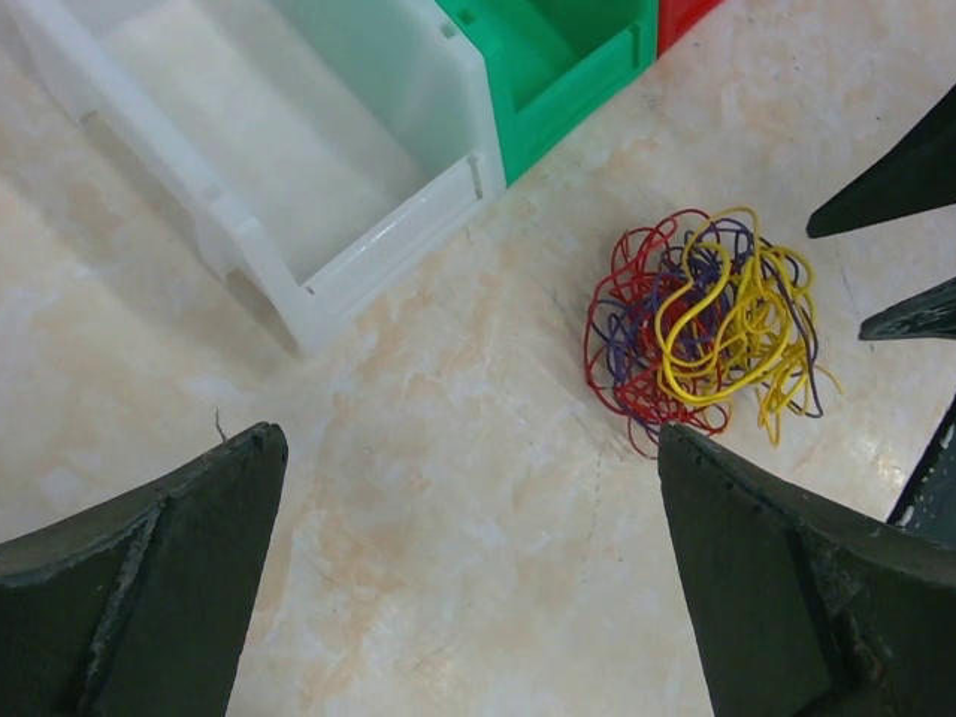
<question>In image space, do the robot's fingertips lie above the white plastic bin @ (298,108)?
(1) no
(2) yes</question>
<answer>1</answer>
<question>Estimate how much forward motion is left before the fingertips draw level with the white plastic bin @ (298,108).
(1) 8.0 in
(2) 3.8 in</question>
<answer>1</answer>
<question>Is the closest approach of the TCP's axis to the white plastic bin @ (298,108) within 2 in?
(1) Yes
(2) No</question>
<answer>2</answer>
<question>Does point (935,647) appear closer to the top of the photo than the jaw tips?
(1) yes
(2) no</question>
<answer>2</answer>
